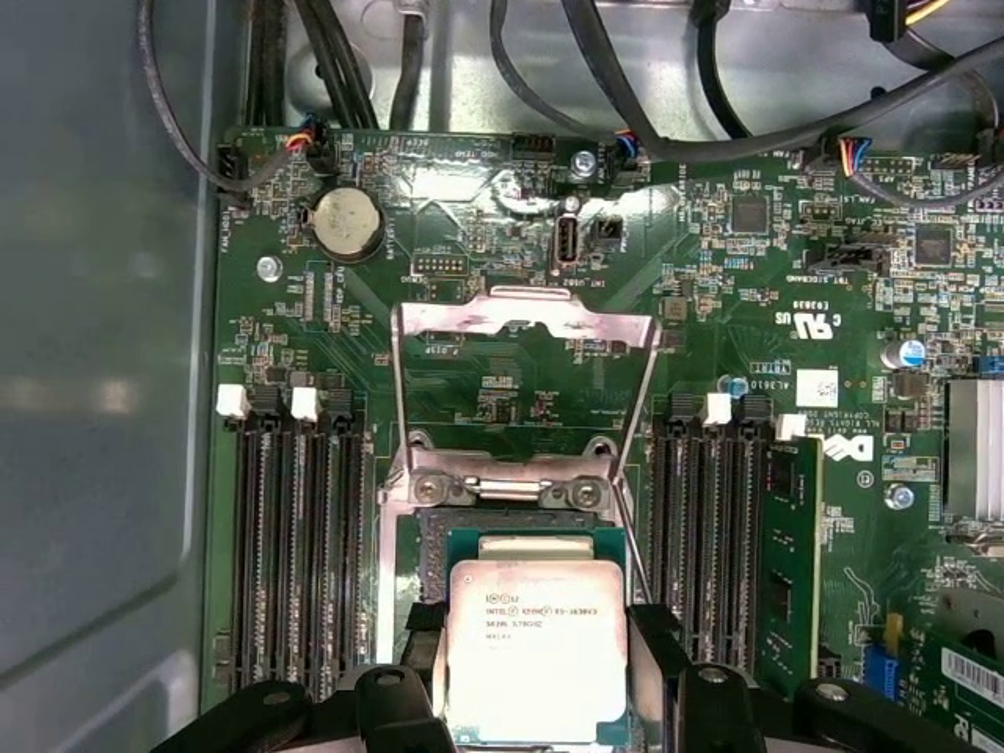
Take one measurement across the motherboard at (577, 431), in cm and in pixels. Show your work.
Physical size ≈ 22.1 cm
Endpoints: (218, 412), (993, 454)
Size in the image = √((993 − 218)² + (454 − 412)²) = 776 px
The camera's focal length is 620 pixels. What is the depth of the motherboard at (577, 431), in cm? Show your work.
Distance = focal length × physical size ÷ size in the image = 620 × 22.1 ÷ 776 = 17.7 cm
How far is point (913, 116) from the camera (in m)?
0.205
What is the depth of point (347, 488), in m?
0.184
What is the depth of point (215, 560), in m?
0.184
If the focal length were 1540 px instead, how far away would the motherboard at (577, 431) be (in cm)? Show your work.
Distance = focal length × physical size ÷ size in the image = 1540 × 22.1 ÷ 776 = 43.9 cm
